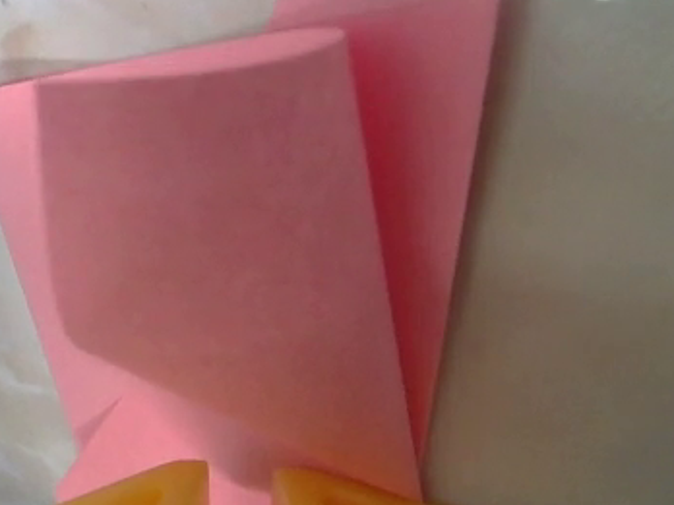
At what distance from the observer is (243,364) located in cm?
8.2

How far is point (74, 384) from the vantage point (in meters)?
0.108

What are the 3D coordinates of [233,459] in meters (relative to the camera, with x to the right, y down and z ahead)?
(-0.012, 0.025, 0.091)

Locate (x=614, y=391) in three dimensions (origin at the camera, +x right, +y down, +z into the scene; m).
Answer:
(0.023, 0.011, 0.066)

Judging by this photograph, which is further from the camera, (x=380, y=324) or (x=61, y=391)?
(x=61, y=391)

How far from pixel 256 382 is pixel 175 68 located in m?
0.034

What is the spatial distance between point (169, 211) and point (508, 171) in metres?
0.034

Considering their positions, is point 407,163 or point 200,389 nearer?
point 407,163

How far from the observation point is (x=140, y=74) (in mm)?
73

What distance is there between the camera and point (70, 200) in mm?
86

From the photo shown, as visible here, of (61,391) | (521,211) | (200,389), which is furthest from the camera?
(61,391)

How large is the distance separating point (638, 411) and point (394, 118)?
0.031 meters

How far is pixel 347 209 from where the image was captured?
6.8cm

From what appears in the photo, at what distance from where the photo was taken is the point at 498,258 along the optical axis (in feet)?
0.217

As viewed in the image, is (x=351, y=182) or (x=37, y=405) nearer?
(x=351, y=182)

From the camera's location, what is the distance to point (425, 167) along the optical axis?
0.214 ft

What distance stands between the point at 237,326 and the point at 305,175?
0.79 inches

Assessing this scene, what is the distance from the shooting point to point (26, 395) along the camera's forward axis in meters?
0.122

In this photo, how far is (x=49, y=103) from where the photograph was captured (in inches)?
3.28

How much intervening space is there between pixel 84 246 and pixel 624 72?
0.198ft

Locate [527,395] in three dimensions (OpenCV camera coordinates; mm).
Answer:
(17, 13, 71)

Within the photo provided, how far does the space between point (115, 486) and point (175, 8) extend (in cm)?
5.0

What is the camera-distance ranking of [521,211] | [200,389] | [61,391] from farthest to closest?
[61,391] > [200,389] > [521,211]
